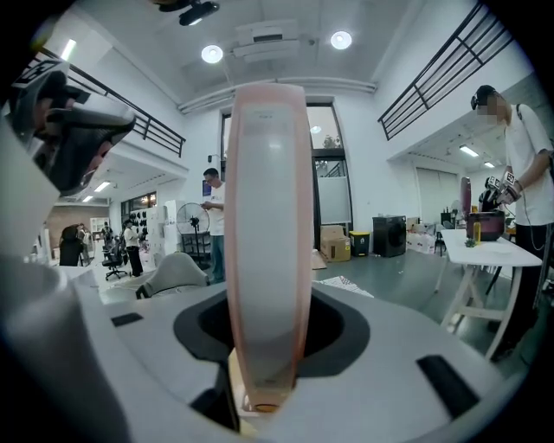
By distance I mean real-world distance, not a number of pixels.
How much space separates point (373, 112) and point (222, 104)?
14.418 ft

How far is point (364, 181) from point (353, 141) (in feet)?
3.453

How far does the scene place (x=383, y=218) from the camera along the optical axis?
215.1 centimetres

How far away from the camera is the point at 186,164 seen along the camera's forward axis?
3015mm

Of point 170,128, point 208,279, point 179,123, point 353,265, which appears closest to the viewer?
point 208,279

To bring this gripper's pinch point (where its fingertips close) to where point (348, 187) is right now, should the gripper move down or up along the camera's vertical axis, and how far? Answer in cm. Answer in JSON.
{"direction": "up", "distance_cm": 84.3}

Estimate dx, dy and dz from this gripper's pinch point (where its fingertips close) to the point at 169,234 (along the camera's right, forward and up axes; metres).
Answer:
(-2.607, 2.533, -0.354)

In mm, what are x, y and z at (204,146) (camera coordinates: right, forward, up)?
(-1993, 3085, 1984)

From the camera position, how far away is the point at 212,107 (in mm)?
3043

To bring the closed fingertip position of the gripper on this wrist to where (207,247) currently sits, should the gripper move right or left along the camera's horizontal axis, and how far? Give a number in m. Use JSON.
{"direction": "left", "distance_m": 1.674}

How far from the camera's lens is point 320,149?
3023mm

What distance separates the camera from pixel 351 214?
10.059 ft

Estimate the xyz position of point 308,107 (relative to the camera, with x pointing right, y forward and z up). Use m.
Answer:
(0.938, 3.114, 3.260)

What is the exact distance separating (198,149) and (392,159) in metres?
5.221

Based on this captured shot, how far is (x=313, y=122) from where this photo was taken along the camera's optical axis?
3106 mm

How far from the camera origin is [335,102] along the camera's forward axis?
2.742 meters

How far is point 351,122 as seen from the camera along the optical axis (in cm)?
268.9

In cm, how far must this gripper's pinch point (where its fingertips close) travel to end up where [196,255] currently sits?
343.0

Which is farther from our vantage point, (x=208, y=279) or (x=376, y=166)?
(x=376, y=166)

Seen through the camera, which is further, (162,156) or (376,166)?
(376,166)

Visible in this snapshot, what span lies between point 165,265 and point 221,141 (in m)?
3.679

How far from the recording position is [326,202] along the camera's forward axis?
3.129m

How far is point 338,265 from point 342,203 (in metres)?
1.631

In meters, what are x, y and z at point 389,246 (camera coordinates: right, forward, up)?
(2.208, 2.050, -0.547)

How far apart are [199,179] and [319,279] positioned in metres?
3.554

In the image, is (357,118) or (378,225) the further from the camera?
(357,118)

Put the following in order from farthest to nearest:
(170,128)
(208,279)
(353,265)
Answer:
1. (170,128)
2. (353,265)
3. (208,279)
